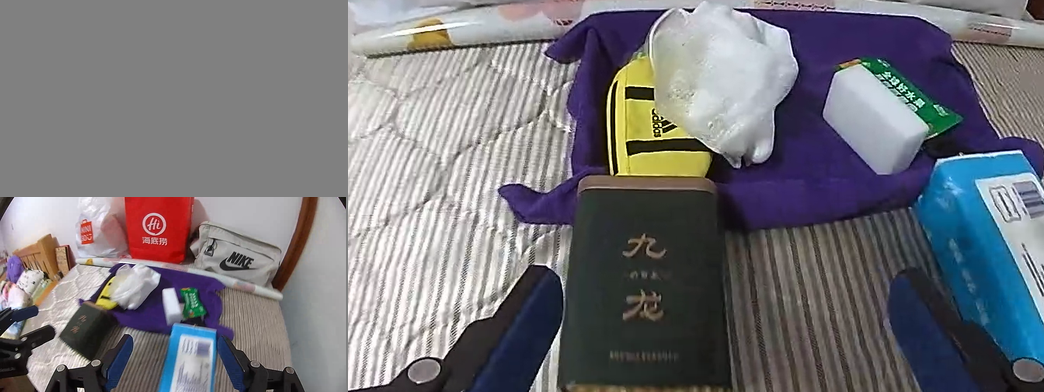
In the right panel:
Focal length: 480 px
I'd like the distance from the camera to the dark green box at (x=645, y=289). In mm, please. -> 216 millimeters, roughly.
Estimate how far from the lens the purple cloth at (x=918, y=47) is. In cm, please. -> It's about 44 centimeters away.
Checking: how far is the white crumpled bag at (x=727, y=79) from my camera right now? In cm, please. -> Depth: 32 centimeters.
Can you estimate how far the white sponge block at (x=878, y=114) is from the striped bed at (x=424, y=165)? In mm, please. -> My estimate is 353 millimeters.
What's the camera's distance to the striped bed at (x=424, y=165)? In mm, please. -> Maybe 325 millimeters.
